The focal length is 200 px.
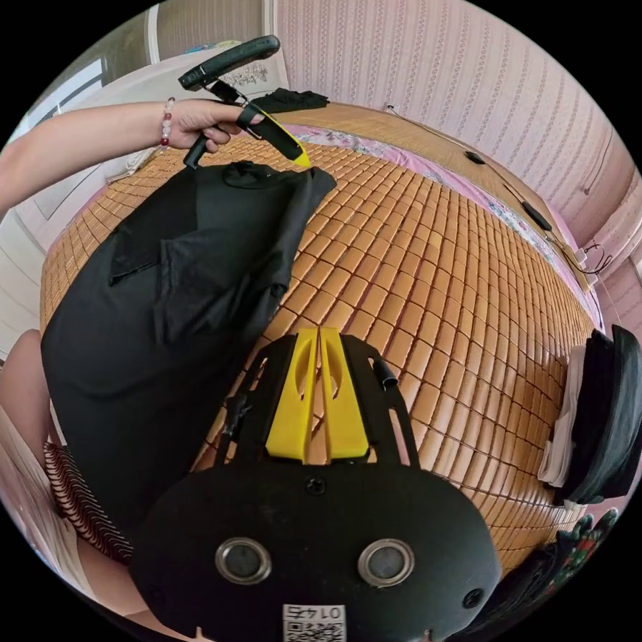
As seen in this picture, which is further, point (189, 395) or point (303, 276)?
point (303, 276)

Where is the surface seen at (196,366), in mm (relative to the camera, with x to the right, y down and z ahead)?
(-125, 45, 173)

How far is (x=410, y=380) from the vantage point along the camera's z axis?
186 mm

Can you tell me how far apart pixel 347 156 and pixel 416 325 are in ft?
1.515

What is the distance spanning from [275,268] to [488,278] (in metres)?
0.329

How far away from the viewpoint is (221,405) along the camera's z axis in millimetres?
166

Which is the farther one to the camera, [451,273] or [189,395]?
[451,273]

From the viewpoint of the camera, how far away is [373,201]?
31.1cm

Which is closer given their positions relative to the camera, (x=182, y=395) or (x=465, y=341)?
(x=182, y=395)

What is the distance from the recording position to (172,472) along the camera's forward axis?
0.122 m

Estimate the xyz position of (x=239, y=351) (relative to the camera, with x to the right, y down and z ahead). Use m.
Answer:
(-0.082, 0.030, 0.189)

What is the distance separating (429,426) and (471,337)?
12.7cm

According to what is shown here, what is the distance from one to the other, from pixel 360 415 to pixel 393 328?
0.162 m

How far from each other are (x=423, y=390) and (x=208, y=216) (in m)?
0.395

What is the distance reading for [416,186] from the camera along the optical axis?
14.12 inches

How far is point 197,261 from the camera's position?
23.6 centimetres

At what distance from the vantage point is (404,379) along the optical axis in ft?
0.612

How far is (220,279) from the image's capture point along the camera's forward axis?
0.745ft

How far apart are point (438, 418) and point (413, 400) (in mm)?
35

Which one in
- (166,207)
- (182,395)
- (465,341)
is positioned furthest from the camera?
(166,207)

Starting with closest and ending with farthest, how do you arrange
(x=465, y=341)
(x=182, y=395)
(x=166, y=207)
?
(x=182, y=395) < (x=465, y=341) < (x=166, y=207)

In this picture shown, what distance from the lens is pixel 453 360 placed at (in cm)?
19.7

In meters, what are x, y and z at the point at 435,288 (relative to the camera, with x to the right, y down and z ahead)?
(0.149, -0.043, 0.236)
